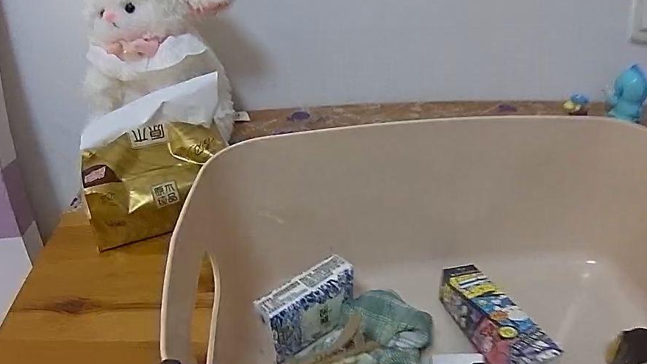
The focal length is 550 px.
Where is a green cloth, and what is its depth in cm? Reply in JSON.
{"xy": [386, 348], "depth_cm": 28.7}
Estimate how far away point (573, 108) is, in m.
0.58
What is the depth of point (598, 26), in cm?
57.0
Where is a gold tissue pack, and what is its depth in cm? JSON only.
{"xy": [147, 186], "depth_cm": 42.0}
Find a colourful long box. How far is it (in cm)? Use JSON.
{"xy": [500, 326], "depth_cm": 28.6}
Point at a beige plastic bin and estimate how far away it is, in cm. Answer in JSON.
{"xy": [474, 171], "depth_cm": 33.8}
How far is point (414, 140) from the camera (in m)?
0.32
